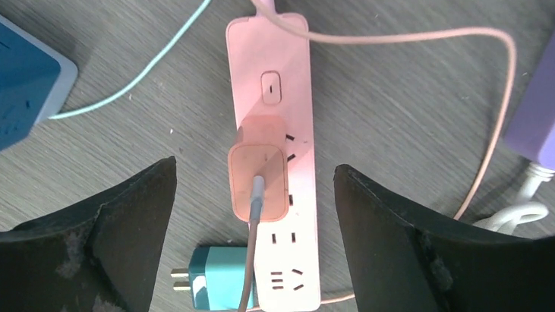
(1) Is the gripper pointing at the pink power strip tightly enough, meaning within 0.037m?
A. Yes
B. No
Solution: A
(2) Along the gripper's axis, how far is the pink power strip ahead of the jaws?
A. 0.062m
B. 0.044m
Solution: A
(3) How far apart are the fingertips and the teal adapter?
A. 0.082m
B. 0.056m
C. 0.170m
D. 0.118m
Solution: D
